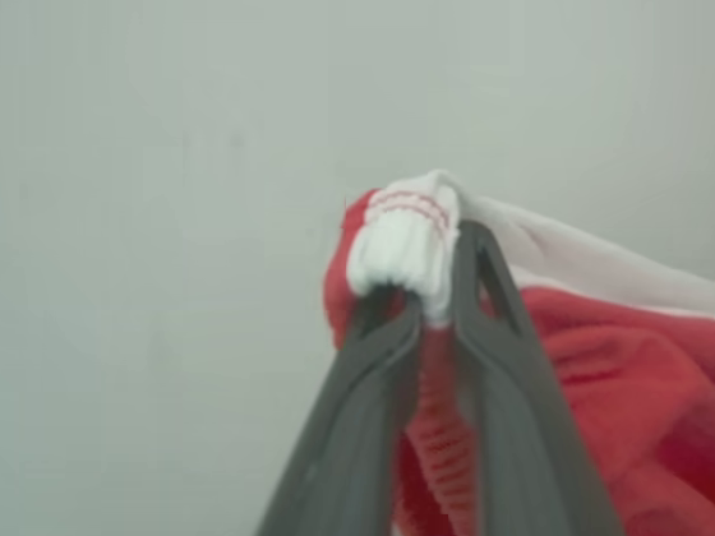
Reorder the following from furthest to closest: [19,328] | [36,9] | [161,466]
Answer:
[161,466] > [19,328] > [36,9]

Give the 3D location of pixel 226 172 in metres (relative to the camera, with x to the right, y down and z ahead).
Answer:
(-0.086, -0.064, 0.427)

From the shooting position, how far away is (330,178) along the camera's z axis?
451 millimetres

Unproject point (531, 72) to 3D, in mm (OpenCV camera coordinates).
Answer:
(139, -156, 477)

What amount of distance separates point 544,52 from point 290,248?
0.825 feet

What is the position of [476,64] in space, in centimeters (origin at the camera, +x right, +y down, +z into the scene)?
(9.1, -15.5, 45.9)

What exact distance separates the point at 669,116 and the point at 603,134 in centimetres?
7.8

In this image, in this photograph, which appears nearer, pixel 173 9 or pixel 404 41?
pixel 173 9

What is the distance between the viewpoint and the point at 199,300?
17.71 inches

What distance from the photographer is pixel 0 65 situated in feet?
1.200

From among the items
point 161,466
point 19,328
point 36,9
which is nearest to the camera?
point 36,9

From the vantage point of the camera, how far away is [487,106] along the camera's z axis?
0.474m

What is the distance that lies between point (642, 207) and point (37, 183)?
1.600ft

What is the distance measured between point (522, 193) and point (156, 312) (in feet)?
0.972

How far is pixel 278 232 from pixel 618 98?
312mm

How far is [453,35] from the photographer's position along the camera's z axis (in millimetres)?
445

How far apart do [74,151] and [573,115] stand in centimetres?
37.3

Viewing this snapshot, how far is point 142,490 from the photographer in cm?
48.0

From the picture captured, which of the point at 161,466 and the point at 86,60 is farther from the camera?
the point at 161,466

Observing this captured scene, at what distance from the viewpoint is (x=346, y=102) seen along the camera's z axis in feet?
1.435

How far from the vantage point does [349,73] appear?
431mm

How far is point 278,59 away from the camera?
16.27 inches

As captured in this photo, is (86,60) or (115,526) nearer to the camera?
(86,60)
